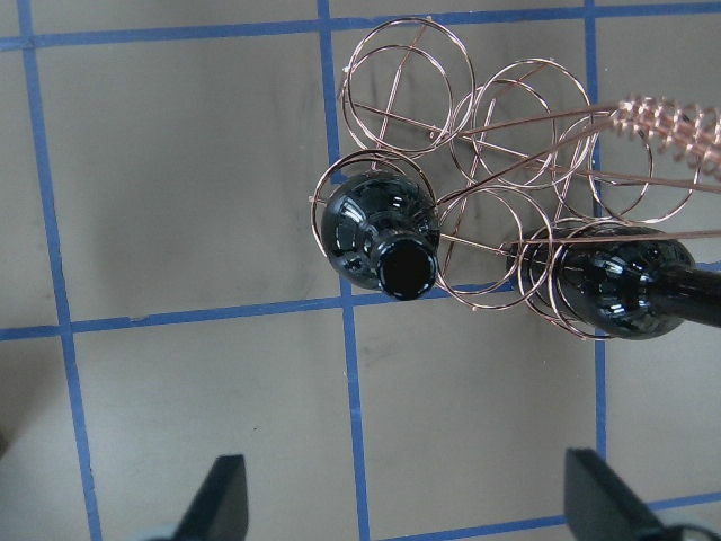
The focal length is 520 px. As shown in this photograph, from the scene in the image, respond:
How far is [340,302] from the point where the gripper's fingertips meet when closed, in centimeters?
31.2

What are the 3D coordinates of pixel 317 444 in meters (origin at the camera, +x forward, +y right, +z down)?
(0.482, -0.046, 0.164)

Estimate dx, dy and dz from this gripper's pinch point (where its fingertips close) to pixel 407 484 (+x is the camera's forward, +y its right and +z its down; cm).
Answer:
(33.5, 2.7, 14.6)

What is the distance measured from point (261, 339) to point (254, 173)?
147mm

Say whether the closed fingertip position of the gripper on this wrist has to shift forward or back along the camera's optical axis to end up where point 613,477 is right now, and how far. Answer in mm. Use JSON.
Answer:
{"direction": "back", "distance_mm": 34}

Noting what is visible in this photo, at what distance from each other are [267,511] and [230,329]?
176 millimetres

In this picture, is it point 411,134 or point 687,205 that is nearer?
point 411,134

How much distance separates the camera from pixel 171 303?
0.455 m

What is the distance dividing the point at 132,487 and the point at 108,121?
32.4cm

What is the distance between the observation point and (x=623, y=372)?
0.502 metres

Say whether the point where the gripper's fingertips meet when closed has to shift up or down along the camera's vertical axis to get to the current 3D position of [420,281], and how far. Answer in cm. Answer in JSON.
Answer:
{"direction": "up", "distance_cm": 5.4}

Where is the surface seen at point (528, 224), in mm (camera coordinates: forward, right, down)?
(475, 148, -39)

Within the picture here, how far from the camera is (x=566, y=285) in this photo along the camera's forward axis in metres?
0.355

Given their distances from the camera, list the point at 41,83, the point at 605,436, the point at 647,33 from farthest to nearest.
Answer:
the point at 605,436
the point at 647,33
the point at 41,83

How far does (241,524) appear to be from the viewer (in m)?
0.139

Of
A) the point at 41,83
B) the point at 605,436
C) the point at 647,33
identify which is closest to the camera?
the point at 41,83

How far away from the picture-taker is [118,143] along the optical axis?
436 mm

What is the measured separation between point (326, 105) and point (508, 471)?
38.2 centimetres

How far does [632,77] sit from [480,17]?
0.492ft

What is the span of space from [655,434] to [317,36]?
0.492 m

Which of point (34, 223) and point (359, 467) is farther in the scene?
point (359, 467)

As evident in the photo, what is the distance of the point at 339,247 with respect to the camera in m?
0.299

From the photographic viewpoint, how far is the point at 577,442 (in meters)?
0.506

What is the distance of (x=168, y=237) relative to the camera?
44.8cm

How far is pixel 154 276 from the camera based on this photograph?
45.1 cm

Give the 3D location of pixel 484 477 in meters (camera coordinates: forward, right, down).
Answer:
(0.501, 0.114, 0.202)

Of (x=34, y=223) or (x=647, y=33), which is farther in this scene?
(x=647, y=33)
